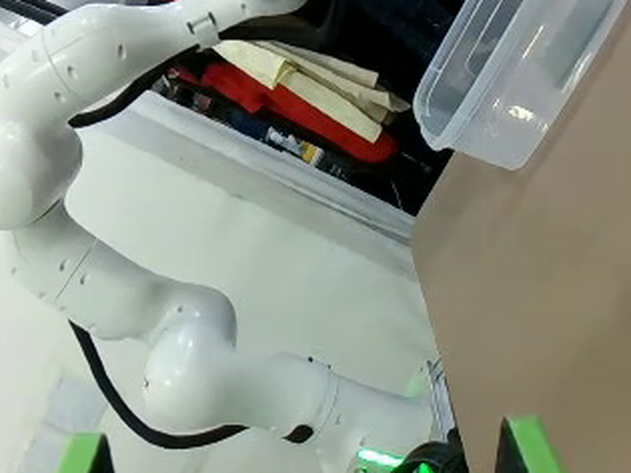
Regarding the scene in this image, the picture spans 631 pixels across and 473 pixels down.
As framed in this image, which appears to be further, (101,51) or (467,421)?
(101,51)

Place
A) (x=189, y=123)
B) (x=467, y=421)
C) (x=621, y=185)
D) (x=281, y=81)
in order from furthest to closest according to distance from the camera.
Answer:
1. (x=189, y=123)
2. (x=281, y=81)
3. (x=467, y=421)
4. (x=621, y=185)

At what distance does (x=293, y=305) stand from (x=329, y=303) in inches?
4.03

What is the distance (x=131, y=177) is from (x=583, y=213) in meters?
1.529

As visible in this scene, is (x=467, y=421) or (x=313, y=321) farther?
(x=313, y=321)

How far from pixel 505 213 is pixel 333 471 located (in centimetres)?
44.0

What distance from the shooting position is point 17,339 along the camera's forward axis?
83.38 inches

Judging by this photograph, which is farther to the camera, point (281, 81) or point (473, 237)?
point (281, 81)

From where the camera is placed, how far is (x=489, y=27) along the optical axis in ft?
2.656

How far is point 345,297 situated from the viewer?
80.13 inches

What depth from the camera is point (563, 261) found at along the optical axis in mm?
593

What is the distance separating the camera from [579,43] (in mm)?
675

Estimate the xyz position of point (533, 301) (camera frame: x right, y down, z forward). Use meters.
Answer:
(0.191, 0.057, 0.611)

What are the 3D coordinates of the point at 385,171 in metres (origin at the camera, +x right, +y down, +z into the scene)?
(0.231, -0.214, 2.364)

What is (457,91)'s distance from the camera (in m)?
0.847

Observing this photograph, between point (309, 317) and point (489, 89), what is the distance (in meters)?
1.438

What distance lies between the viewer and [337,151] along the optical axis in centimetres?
227.7

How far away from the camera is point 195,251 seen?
1.998 m

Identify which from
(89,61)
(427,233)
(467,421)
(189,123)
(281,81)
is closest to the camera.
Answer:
(467,421)

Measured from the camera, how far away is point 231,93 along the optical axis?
81.35 inches

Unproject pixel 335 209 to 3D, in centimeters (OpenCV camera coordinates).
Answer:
(6.1, -8.2, 218.3)

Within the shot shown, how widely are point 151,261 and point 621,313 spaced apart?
65.91 inches

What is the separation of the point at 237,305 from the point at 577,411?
1621 mm
